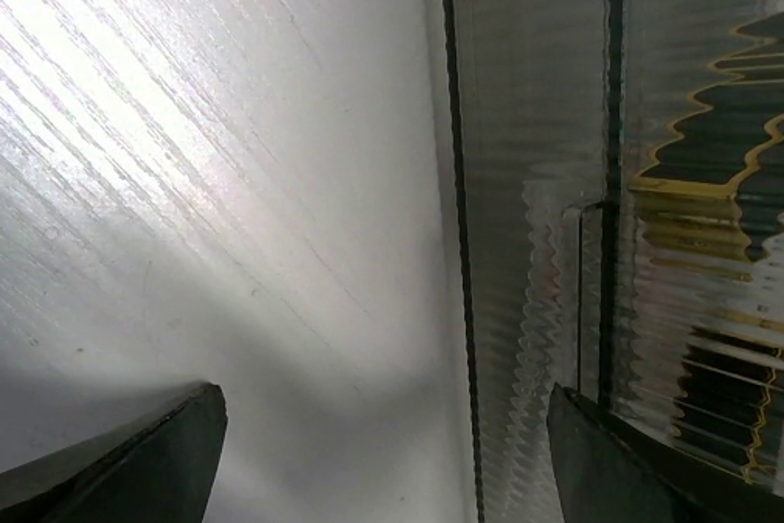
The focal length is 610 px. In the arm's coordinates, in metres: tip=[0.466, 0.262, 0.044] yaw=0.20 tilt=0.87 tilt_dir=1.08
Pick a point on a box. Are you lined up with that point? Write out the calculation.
Box: pixel (534, 261)
Going straight down, the gripper lands at: (332, 373)
Gap right in the picture ≈ 0.039 m
Gap up in the picture ≈ 0.032 m
Picture right, in the arm's axes = (cos(yaw), sin(yaw)) = (cos(0.20), sin(0.20)) = (0.980, 0.199)
Picture up, in the arm's axes = (-sin(yaw), cos(yaw)) = (-0.199, 0.980)
Move = gap right × picture right + gap up × picture up = 0.039 × (0.980, 0.199) + 0.032 × (-0.199, 0.980) = (0.032, 0.039) m
New position = tip + move = (0.466, 0.262) + (0.032, 0.039) = (0.498, 0.301) m
Length of the move = √(0.032² + 0.039²) = 0.050 m
Lined up (within 0.02 m)? 0.050 ≥ 0.02, so no
